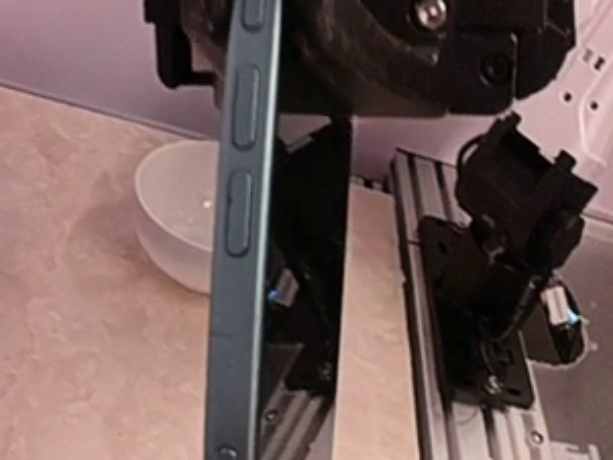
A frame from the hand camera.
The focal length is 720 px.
point (1, 363) range from camera: 37.4 cm
point (53, 117) distance to camera: 57.7 cm
point (214, 129) depth from viewpoint: 69.9 cm
more remote of point (414, 80) and point (255, 212): point (414, 80)
closest to lens, point (192, 448) or point (493, 265): point (192, 448)
point (414, 80) ↔ point (53, 117) distance: 50.4 cm
